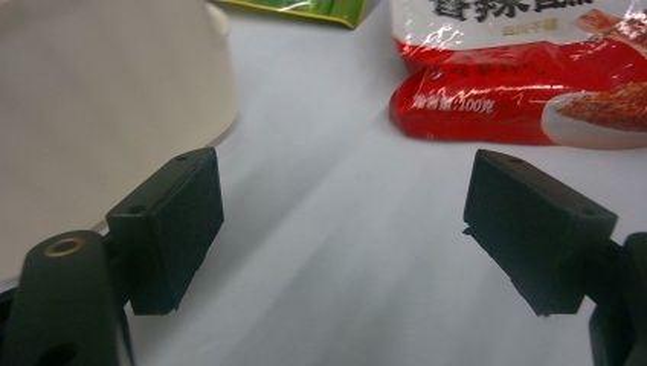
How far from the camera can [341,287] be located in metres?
0.127

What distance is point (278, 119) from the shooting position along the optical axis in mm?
177

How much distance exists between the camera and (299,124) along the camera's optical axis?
175 mm

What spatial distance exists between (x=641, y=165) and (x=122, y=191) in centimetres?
23.7

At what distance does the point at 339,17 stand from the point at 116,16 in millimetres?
156

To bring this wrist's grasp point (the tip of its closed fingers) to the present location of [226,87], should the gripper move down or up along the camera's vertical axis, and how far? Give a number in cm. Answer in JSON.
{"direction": "up", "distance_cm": 3.8}

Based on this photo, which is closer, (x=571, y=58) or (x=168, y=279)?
(x=168, y=279)

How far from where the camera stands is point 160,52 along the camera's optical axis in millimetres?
111

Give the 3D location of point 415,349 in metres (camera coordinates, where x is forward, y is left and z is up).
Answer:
(0.115, -0.032, -0.058)

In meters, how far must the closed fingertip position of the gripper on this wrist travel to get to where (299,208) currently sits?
0.045

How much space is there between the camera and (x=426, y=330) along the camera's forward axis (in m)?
0.118

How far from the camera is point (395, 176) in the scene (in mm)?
156

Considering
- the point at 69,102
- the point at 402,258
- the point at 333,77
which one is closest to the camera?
the point at 69,102

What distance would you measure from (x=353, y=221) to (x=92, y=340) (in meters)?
0.106

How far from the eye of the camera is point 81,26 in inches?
3.47

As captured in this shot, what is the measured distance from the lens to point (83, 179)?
0.117 meters

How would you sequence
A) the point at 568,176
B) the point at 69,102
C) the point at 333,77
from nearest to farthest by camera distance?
1. the point at 69,102
2. the point at 568,176
3. the point at 333,77

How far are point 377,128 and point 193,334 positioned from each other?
124 millimetres

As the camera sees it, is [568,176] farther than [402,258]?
Yes

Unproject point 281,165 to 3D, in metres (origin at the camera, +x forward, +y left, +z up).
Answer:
(0.160, 0.020, 0.009)

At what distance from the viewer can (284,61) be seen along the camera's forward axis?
205mm

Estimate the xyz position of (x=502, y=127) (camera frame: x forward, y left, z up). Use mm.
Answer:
(161, -88, 27)

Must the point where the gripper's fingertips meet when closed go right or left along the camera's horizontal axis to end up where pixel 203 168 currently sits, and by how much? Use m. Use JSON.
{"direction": "left", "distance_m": 0.038}

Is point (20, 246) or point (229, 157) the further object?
point (229, 157)

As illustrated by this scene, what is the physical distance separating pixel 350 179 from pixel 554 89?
4.12 inches

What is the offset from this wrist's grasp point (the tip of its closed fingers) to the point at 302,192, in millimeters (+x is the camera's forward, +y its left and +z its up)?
(43, 14, -9)

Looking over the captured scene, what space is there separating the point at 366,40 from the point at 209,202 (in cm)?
16.8
